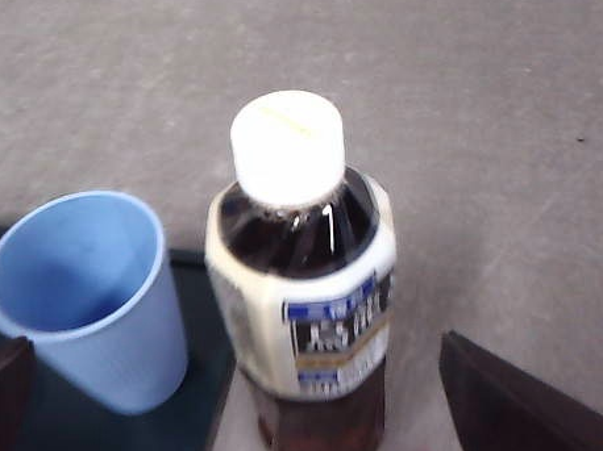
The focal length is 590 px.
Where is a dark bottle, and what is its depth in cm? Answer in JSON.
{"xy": [306, 291], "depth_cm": 17.1}
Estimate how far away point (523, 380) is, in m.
0.10
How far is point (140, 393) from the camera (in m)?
0.31
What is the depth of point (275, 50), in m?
0.53
